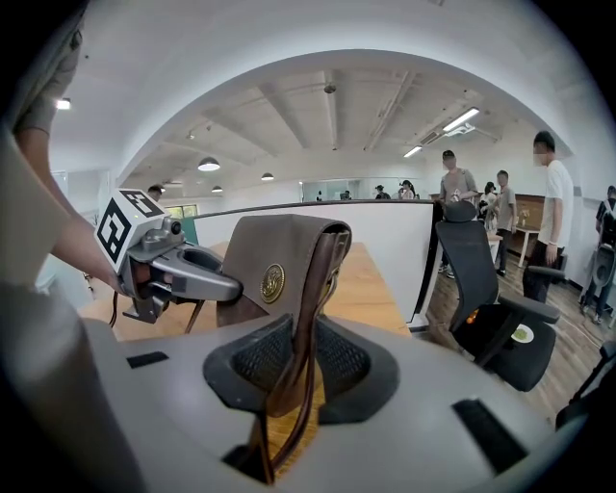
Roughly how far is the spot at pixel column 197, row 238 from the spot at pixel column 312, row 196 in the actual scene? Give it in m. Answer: 5.495 metres
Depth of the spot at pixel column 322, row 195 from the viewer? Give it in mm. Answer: 6039 millimetres
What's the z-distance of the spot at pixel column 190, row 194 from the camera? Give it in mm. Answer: 4772 millimetres
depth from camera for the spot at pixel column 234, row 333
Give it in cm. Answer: 6.9 centimetres
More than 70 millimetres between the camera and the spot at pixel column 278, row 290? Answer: Yes
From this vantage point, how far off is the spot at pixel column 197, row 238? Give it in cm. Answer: 113.6 centimetres
